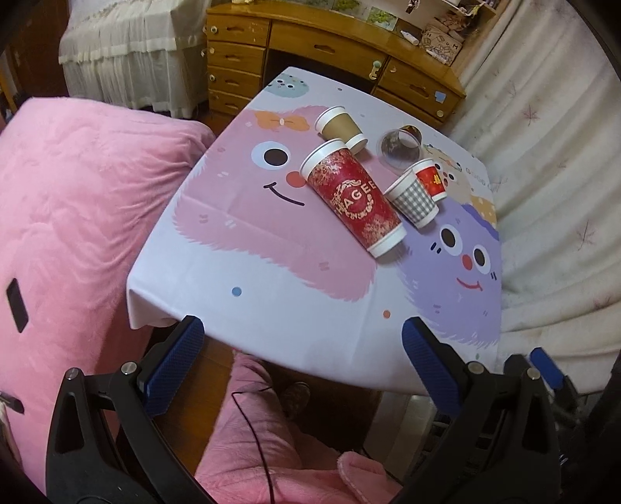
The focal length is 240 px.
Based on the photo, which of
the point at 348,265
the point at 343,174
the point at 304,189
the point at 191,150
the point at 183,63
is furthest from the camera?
the point at 183,63

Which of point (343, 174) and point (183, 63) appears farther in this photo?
point (183, 63)

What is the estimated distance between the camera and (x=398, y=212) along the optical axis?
1.364ft

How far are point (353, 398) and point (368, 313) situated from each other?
0.818 metres

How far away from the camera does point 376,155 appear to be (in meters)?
0.467

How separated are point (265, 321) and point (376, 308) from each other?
0.164m

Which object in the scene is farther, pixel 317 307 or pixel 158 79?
pixel 158 79

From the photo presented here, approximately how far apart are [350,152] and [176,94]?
1.300 meters

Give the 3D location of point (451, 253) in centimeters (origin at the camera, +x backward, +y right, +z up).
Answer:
(-41.3, 29.3, -1.8)

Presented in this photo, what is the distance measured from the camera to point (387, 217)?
0.319 meters

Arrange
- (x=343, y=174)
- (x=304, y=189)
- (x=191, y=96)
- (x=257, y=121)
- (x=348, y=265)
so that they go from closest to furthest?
(x=343, y=174) < (x=348, y=265) < (x=304, y=189) < (x=257, y=121) < (x=191, y=96)

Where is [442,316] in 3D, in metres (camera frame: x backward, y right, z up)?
(-0.357, 0.243, -0.126)

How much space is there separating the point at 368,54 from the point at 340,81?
0.209m

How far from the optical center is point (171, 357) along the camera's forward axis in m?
0.077

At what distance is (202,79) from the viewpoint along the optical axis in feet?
3.637

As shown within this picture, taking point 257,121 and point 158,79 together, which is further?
point 158,79

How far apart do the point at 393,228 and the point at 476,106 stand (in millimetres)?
826

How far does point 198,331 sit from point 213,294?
21.5cm

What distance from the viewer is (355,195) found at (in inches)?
12.65

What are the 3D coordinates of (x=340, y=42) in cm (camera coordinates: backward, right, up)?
(-71.0, 15.1, 83.3)

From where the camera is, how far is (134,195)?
46.8 centimetres

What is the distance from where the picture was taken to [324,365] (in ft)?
0.971

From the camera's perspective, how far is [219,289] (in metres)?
0.308
